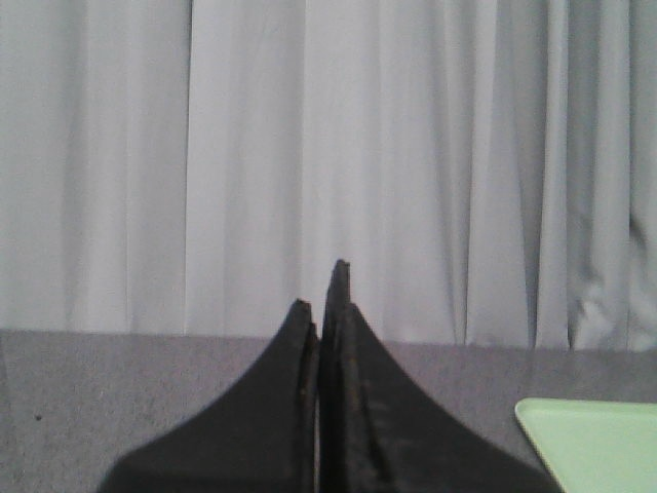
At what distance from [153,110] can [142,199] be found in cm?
13.4

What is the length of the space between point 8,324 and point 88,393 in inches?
10.91

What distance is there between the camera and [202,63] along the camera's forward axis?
738 mm

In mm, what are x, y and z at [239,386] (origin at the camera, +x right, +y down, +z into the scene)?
(-14, 26, 81)

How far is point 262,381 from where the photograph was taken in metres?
0.083

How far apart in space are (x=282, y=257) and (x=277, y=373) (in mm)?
702

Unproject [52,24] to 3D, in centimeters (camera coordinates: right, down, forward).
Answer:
(-39.7, -28.6, 72.8)

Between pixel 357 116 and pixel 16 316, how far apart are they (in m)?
0.611

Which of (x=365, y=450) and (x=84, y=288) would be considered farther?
(x=84, y=288)

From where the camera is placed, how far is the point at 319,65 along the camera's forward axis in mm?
740

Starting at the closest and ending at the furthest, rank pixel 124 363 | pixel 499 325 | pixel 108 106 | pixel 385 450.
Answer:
pixel 385 450
pixel 124 363
pixel 108 106
pixel 499 325

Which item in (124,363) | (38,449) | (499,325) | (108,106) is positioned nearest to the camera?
(38,449)

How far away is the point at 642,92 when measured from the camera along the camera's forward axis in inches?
29.58

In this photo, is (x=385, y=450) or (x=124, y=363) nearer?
(x=385, y=450)

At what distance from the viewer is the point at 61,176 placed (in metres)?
0.759

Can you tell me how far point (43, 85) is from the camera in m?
0.740

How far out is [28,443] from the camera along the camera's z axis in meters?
0.512

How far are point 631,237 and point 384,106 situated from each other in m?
0.433

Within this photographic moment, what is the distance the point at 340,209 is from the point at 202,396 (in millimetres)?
328

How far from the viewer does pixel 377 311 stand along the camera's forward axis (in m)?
0.798

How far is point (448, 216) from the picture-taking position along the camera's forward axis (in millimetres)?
769

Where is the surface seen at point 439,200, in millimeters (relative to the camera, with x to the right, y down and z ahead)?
(168, -35, 765)

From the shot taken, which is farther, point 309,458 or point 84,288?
point 84,288
